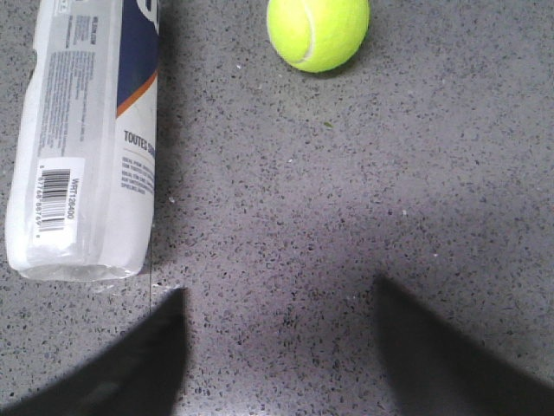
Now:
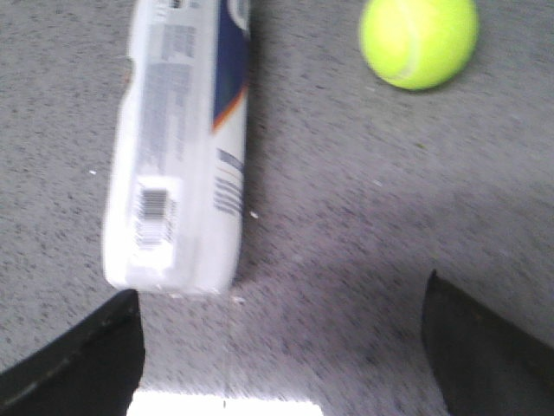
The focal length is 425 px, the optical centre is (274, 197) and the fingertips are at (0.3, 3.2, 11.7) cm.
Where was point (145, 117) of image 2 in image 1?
[47, 102]
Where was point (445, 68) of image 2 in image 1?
[342, 48]
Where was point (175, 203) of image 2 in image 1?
[77, 181]
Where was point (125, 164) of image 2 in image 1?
[27, 148]
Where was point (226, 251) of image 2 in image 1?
[136, 228]
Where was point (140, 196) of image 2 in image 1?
[41, 177]
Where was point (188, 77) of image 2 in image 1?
[91, 63]
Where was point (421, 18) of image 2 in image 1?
[315, 2]
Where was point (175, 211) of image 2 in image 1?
[77, 190]
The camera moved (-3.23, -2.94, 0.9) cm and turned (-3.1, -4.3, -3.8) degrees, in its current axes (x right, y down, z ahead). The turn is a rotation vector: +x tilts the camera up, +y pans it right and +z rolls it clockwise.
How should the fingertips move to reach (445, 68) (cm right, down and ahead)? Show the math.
Match in image 1: (342, 48)
Lens distortion: small
Corrected for the turn = (342, 48) rotated by (3.1, 4.3, 3.8) degrees = (388, 25)
Disparity in x = 388 − 445 = -57 px
Pixels from centre = 388 − 274 = 114 px
Depth = (focal length × move right − pixels from centre × move ahead) / disparity = (425 × (-3.23) − 114 × 0.9) / (-57) = (-1372.75 − 102.6) / (-57) = -1475.35 / (-57) = 25.9 cm
Right of the camera = (x − centre x) × depth / focal length = (445 − 274) × 25.9 / 425 = 10.4 cm
Down from the camera = (y − centre y) × depth / focal length = (68 − 197) × 25.9 / 425 = -7.9 cm
Offset = (right, down, depth) − fingertips = (10.4, -7.9, 25.9) − (0.3, 3.2, 11.7) = (10.1, -11.1, 14.2) cm
Would closing now pinch that exact spot? no
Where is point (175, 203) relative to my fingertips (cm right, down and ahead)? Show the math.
Match in image 1: (77, 181)
Lens distortion: small
Corrected for the turn = (77, 181) rotated by (3.1, 4.3, 3.8) degrees = (116, 147)
Disparity in x = 116 − 175 = -59 px
Pixels from centre = 116 − 274 = -158 px
Depth = (focal length × move right − pixels from centre × move ahead) / disparity = (425 × (-3.23) − (-158) × 0.9) / (-59) = (-1372.75 − (-142.2)) / (-59) = -1230.55 / (-59) = 20.9 cm
Right of the camera = (x − centre x) × depth / focal length = (175 − 274) × 20.9 / 425 = -4.9 cm
Down from the camera = (y − centre y) × depth / focal length = (203 − 197) × 20.9 / 425 = 0.3 cm
Offset = (right, down, depth) − fingertips = (-4.9, 0.3, 20.9) − (0.3, 3.2, 11.7) = (-5.2, -2.9, 9.2) cm
Would closing now pinch that exact spot? no
